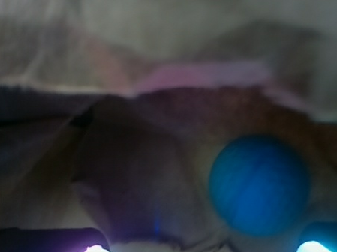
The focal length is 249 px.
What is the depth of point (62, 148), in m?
0.115
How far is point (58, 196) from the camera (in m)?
0.112
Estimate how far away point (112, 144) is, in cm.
11.6
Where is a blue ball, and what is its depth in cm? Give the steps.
Pixel: (260, 184)
Edges: (224, 219), (293, 150)
Span in the image = √((293 − 224)² + (219 − 150)²) = 98 px
True span ≈ 3.7 cm
Distance from the camera = focal length × true span / span in the image = 249 × 3.7 / 98 = 9.4 cm
